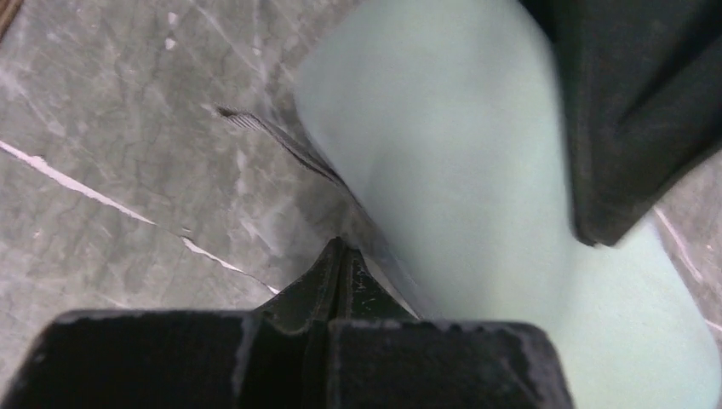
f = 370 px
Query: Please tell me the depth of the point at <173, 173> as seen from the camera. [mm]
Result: 152 mm
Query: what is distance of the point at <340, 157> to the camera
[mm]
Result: 122 mm
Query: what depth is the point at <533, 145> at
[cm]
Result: 10.8 cm
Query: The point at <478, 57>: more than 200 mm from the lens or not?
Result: nope
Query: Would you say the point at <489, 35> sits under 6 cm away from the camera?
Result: nope
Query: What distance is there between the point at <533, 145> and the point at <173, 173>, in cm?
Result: 13.6 cm
